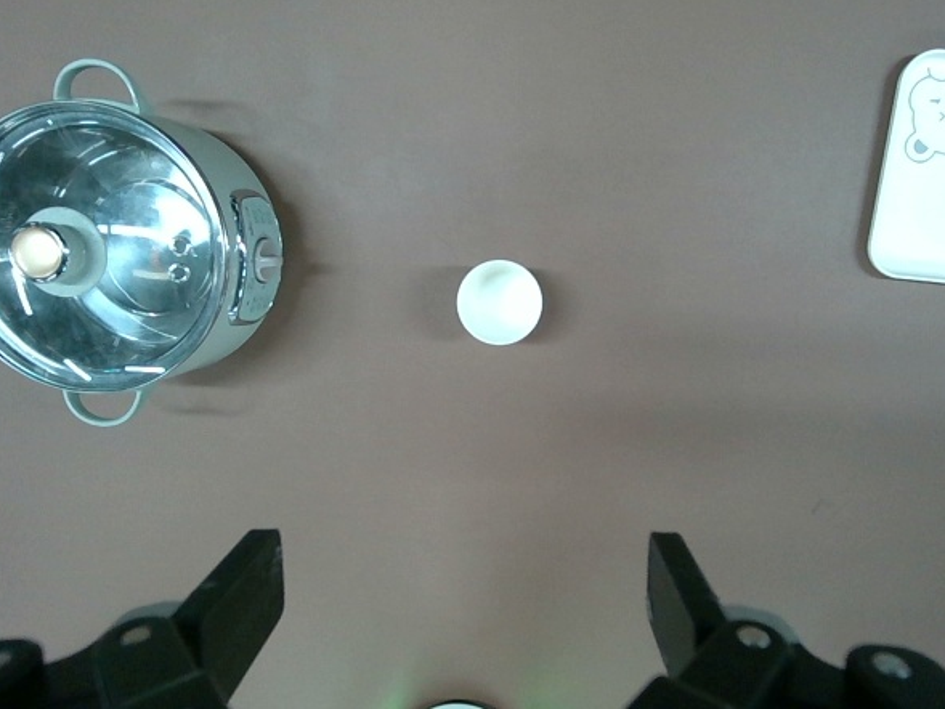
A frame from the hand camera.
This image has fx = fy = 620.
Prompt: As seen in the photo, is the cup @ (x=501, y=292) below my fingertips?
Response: No.

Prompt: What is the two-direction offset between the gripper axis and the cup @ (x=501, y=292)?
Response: The gripper should go 0.7 centimeters right and 6.1 centimeters up.

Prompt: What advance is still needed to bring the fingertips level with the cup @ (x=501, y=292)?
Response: Something like 41.5 centimeters.

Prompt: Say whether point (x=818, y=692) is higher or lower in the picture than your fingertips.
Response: In the picture, point (x=818, y=692) appears lower than the fingertips.

